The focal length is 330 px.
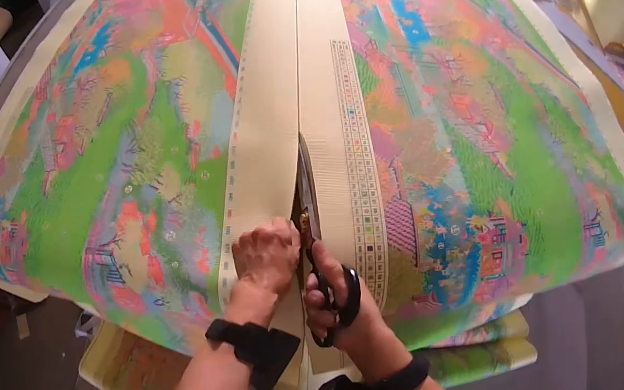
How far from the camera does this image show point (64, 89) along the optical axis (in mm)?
541

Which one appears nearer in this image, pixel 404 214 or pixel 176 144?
pixel 404 214

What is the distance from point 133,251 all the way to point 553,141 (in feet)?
2.30

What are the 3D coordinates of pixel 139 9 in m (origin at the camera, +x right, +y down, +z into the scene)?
(-0.443, -0.474, 0.669)

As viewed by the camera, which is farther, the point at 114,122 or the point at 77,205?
the point at 114,122

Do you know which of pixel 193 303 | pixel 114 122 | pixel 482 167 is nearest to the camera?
pixel 193 303

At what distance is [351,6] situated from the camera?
0.64 meters

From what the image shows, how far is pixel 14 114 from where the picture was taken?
51.3 centimetres

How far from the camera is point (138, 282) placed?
1.210 feet

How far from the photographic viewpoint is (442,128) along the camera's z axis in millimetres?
473

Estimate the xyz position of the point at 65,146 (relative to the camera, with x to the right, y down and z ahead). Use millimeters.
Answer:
(-446, -83, 473)

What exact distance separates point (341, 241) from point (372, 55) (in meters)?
0.36

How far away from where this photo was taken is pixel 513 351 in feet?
2.75

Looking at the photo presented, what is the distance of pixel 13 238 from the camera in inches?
14.65

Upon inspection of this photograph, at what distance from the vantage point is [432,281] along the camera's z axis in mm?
381

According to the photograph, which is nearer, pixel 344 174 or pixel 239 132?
pixel 344 174

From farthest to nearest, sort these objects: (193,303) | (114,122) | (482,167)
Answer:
(114,122) → (482,167) → (193,303)

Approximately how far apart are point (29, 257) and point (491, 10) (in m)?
1.15

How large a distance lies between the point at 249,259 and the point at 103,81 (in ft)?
1.68

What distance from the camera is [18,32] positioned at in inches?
62.10

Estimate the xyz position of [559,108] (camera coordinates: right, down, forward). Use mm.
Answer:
(515, -169, 523)

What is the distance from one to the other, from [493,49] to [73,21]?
111.6 centimetres

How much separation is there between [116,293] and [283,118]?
1.117 ft
